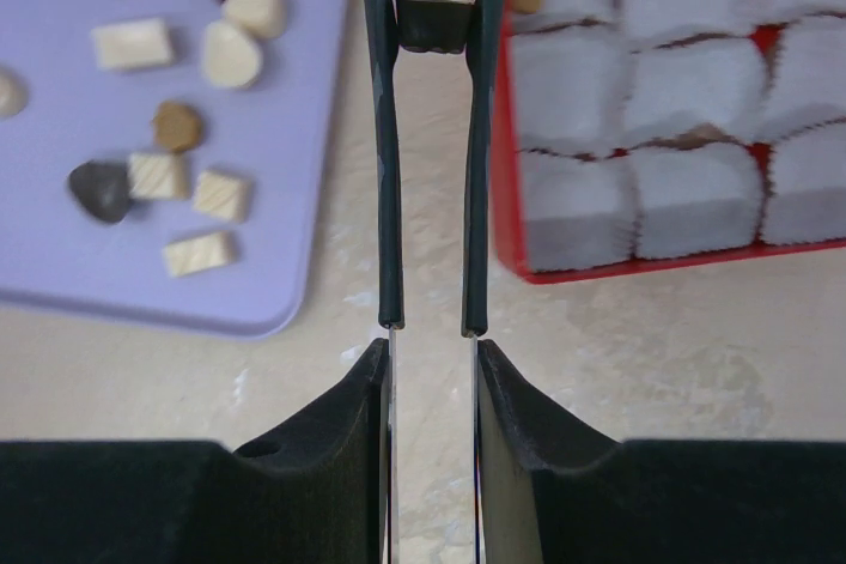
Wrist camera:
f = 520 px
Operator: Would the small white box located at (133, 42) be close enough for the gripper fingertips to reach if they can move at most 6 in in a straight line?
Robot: No.
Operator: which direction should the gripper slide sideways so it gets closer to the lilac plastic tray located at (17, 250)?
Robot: Left.
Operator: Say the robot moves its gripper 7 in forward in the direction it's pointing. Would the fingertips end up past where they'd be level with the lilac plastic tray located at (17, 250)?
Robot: Yes.
